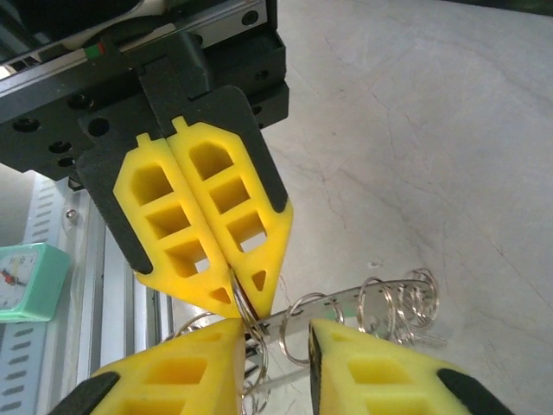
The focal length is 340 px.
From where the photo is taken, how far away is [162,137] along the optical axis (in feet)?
0.320

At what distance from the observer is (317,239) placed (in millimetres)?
280

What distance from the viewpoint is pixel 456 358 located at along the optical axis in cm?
22.0

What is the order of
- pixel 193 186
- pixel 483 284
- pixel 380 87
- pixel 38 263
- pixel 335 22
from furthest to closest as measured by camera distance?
pixel 335 22 → pixel 380 87 → pixel 38 263 → pixel 483 284 → pixel 193 186

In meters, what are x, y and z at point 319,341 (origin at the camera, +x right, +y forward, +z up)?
(0.010, 0.076, -0.030)

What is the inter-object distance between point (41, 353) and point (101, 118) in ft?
0.869

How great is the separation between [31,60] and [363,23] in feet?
1.321

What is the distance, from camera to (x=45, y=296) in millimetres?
279

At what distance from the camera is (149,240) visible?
9.7cm

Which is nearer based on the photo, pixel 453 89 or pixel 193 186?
pixel 193 186

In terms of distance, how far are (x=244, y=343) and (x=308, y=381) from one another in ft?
0.551

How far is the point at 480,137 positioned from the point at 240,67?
0.264m

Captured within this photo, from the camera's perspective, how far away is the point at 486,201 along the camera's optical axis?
0.882ft

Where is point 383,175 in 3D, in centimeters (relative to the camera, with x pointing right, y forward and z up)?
(9.7, 29.8, 3.0)

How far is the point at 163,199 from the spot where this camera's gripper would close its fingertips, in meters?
0.050

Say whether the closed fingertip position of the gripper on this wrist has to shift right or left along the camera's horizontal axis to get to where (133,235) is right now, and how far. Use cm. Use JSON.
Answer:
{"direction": "left", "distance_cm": 4.1}

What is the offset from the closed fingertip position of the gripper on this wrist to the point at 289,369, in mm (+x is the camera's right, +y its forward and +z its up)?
(10, 142, -77)

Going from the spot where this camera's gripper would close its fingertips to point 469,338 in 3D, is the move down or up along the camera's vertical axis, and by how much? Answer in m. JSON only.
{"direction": "down", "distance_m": 0.052}

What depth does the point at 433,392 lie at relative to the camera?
5.6 centimetres

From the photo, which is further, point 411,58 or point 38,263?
point 411,58

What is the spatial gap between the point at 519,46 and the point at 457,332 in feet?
0.992

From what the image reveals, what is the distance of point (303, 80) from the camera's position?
1.233 feet

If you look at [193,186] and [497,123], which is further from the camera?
[497,123]

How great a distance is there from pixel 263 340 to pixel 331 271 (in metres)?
0.165

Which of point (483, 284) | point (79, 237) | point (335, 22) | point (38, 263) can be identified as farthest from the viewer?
point (335, 22)

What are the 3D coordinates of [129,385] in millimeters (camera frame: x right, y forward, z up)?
(-25, 60, -31)

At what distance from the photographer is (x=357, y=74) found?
36.6 cm
